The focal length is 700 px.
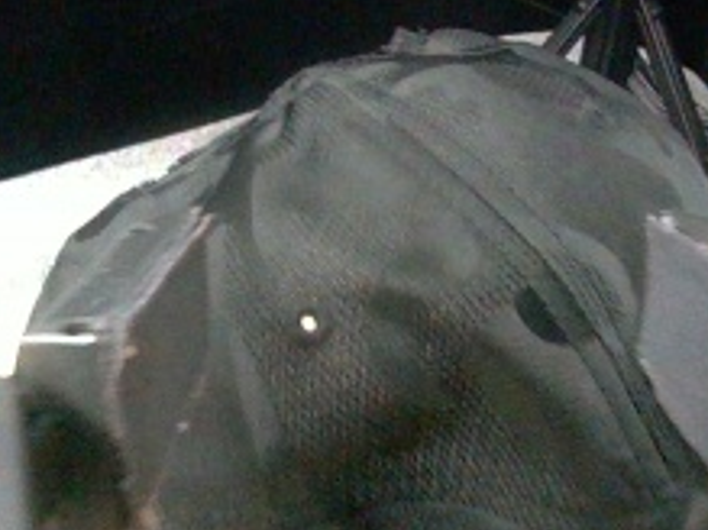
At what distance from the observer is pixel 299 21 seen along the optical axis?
3.790 ft

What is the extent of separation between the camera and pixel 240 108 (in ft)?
4.00

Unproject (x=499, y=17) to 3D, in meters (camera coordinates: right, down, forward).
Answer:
(0.288, -0.490, 1.364)

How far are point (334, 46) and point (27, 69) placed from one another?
0.51 metres

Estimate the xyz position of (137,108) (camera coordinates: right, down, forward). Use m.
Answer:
(-0.351, -0.254, 1.122)

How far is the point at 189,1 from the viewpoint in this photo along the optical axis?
1042 millimetres

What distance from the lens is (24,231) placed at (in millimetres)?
516

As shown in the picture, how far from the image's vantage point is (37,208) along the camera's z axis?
0.53 metres

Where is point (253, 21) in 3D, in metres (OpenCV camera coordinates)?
(-0.163, -0.395, 1.115)

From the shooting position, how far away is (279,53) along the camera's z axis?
46.41 inches

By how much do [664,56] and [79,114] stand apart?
3.568ft

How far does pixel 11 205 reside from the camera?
537 millimetres

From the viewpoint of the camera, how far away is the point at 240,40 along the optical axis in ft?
3.69

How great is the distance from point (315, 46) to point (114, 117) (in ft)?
1.18

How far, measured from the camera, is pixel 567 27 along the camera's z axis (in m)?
1.39
